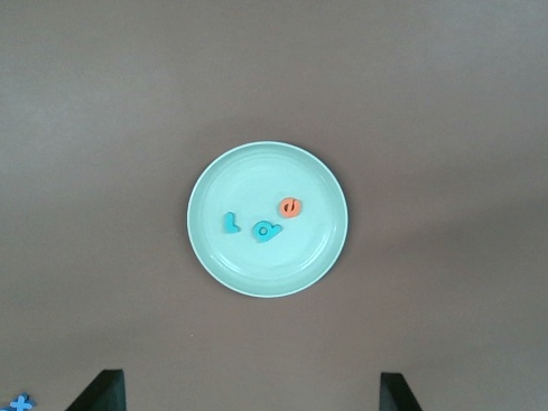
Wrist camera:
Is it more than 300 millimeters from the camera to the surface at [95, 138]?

yes

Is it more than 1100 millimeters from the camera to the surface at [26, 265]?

no

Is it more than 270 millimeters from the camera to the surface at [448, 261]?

yes

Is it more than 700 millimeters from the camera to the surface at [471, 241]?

no

